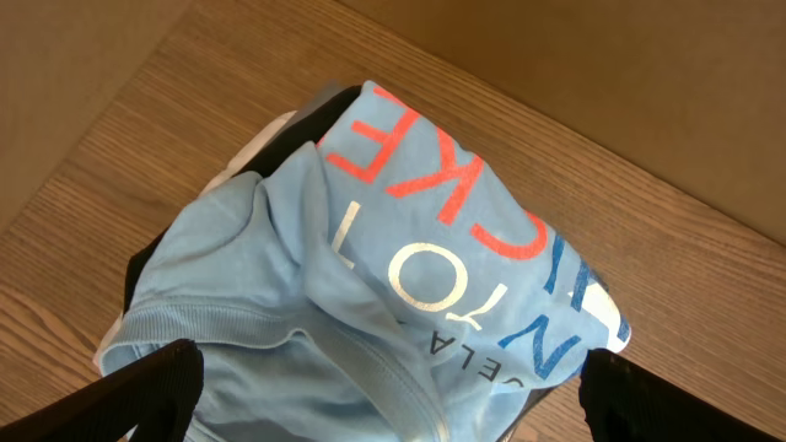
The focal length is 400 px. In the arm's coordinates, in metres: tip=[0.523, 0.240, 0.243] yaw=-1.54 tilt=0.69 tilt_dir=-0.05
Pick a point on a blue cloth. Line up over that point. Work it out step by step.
Blue cloth: at (383, 301)
Going straight down, the gripper lands at: (378, 339)
Gap right in the picture ≈ 0.003 m
Gap up in the picture ≈ 0.018 m
Picture right, in the arm's axes = (cos(yaw), sin(yaw)) = (cos(-1.54), sin(-1.54)) = (0.031, -1.000)
Picture up, in the arm's axes = (-sin(yaw), cos(yaw)) = (1.000, 0.031)
Move = gap right × picture right + gap up × picture up = 0.003 × (0.031, -1.000) + 0.018 × (1.000, 0.031) = (0.018, -0.002) m
Target = tip + move = (0.523, 0.240) + (0.018, -0.002) = (0.541, 0.238) m
Distance to move = √(0.018² + (-0.002)²) = 0.018 m
Lined up already (within 0.02 m)? 0.018 < 0.02, so yes
